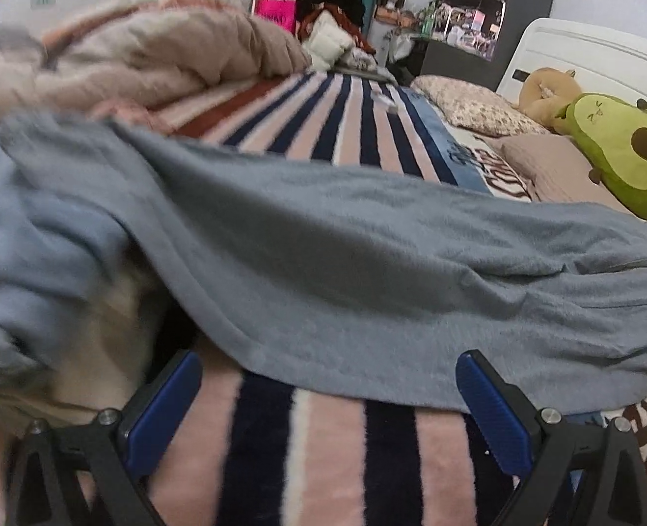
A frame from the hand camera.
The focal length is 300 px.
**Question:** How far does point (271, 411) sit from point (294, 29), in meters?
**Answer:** 2.763 meters

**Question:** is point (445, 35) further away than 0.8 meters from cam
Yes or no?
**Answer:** yes

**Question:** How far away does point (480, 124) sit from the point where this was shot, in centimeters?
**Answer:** 70.5 centimeters

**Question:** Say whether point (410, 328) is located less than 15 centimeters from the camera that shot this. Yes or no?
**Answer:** no

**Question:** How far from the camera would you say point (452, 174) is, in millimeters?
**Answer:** 462 millimeters

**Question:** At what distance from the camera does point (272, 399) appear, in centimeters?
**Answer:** 15.6 centimeters

